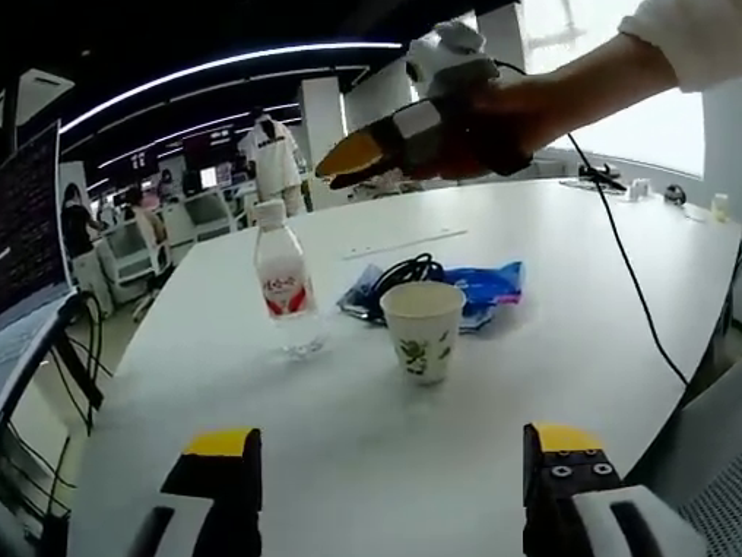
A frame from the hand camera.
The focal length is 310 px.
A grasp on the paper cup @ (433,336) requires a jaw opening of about 6.1 cm.
